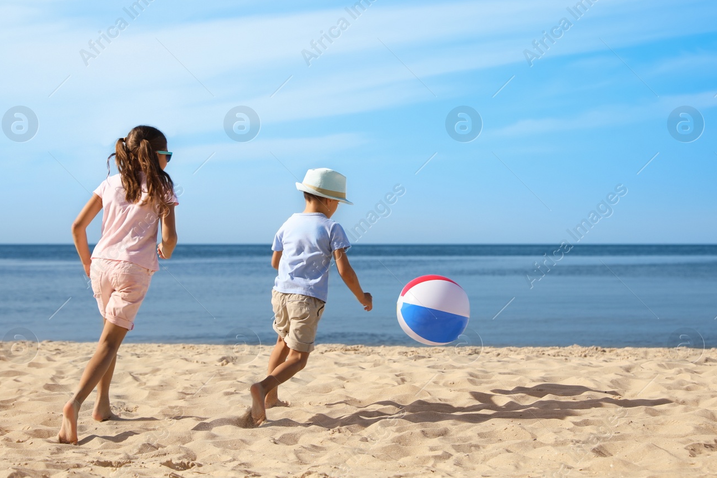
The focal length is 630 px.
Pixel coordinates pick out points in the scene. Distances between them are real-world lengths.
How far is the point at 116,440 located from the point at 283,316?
1.41m

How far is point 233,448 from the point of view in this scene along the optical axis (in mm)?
3993

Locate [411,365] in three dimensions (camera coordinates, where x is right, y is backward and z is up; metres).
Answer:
(0.57, -6.81, -1.36)

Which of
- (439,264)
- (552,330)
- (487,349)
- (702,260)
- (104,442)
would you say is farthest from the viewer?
(702,260)

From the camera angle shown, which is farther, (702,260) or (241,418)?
(702,260)

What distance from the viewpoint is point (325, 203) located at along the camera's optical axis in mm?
4821

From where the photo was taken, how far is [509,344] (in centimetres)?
985

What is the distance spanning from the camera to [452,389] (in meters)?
5.69

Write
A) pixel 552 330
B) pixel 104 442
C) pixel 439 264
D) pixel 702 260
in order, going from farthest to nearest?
1. pixel 702 260
2. pixel 439 264
3. pixel 552 330
4. pixel 104 442

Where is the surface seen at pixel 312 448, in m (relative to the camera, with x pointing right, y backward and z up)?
(-0.29, -4.03, -1.34)

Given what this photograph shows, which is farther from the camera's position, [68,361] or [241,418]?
[68,361]

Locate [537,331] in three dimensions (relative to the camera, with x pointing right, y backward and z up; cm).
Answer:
(318, -1121, -165)

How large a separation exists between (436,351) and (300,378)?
8.55 ft

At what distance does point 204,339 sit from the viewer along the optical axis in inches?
410

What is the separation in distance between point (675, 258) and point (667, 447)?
6260 centimetres

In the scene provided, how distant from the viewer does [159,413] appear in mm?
4866

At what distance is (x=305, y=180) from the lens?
482cm

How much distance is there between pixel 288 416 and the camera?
189 inches

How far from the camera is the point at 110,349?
4.21 metres

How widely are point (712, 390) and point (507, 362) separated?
6.95ft

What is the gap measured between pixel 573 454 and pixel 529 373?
8.18 feet

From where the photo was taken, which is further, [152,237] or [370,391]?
[370,391]

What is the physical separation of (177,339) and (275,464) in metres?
7.16
